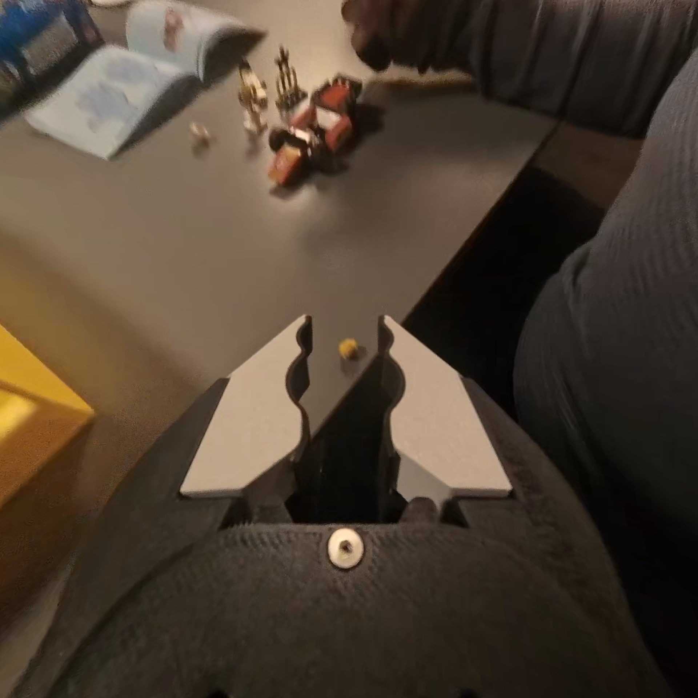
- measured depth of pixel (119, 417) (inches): 7
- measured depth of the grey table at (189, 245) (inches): 9
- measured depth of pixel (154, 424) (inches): 7
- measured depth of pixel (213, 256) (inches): 9
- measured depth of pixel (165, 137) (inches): 11
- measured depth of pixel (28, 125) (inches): 11
